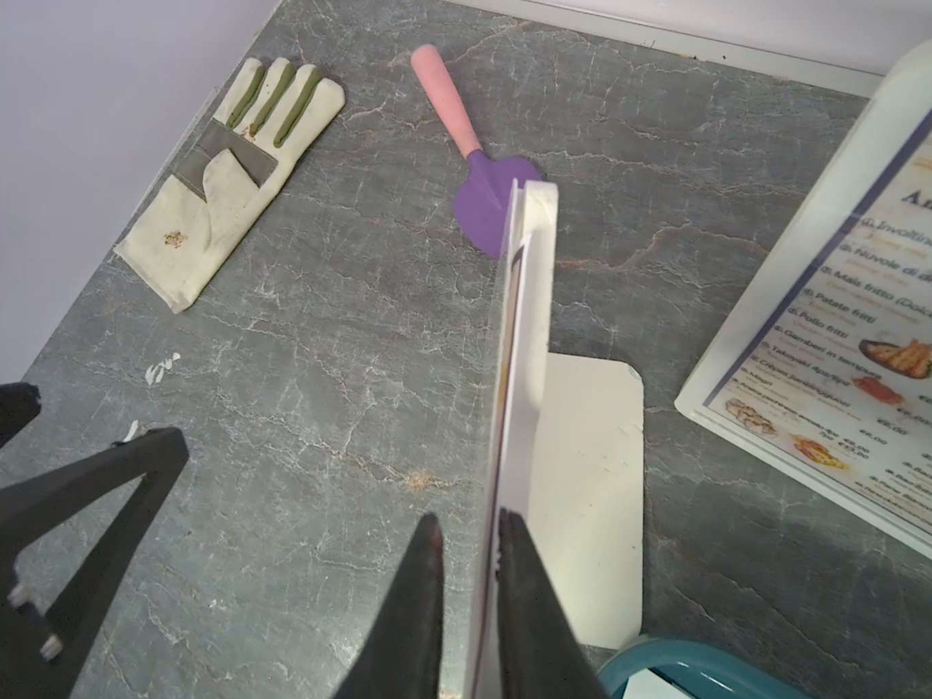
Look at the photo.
The left/right displacement of the purple trowel relative to the tool tip is 11 mm right.
The gripper's remaining advance to be level with the purple trowel is 290 mm.
The distance between the lens and the SPECIAL MENU sheet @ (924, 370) is 158 mm.
